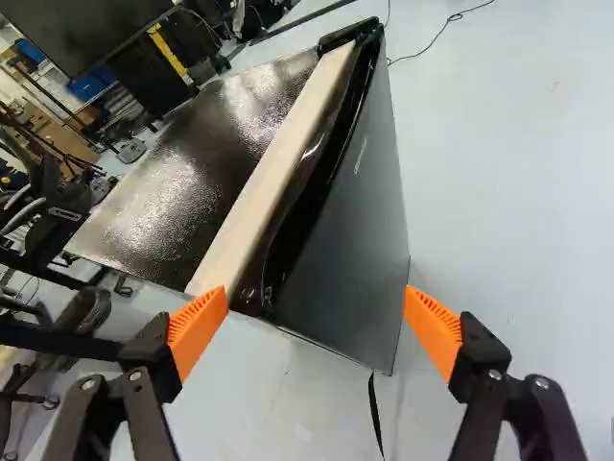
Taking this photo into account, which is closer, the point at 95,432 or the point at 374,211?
the point at 95,432

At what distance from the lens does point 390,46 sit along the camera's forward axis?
6.740ft

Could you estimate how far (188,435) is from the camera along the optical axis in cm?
90.7

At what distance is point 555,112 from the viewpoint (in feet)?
3.57

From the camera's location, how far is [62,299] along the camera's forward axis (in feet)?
6.16

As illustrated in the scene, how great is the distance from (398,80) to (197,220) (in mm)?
2043

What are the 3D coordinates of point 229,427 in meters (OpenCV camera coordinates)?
(-0.332, 0.720, 0.866)

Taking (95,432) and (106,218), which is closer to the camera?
(95,432)

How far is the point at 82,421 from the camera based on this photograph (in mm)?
82

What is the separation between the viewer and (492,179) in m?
1.03

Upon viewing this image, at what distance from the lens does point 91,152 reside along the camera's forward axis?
3795mm

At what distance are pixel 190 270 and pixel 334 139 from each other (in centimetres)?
20.1

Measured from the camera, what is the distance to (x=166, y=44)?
10.971 ft

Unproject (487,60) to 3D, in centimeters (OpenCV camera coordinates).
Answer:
(113.9, -119.8, 147.8)

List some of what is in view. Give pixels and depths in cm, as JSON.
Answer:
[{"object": "black strap", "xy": [374, 413], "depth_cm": 71.8}, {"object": "pale strip", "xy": [268, 177], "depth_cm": 24.1}]

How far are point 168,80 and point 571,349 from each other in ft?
14.98

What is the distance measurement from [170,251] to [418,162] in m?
1.29

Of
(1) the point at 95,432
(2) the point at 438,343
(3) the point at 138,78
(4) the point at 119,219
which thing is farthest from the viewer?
(3) the point at 138,78
